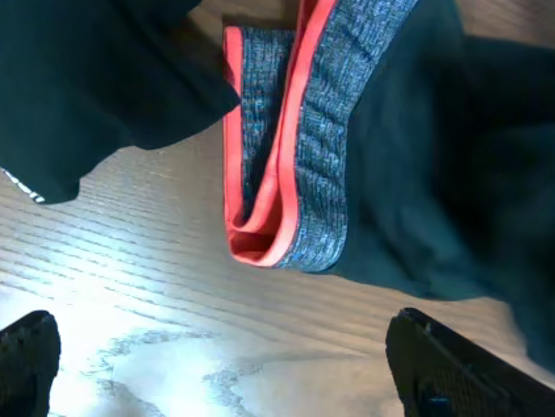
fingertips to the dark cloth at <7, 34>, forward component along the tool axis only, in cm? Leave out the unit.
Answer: 13.2
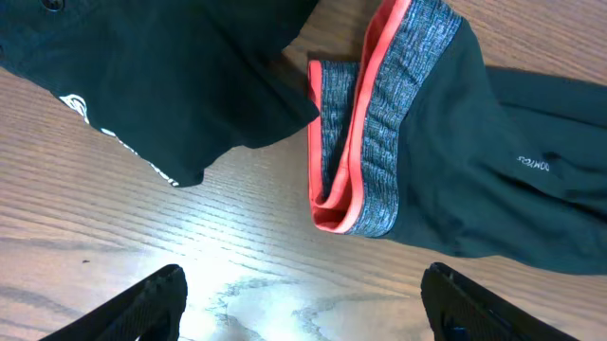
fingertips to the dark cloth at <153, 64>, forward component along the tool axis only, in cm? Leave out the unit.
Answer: 13.2
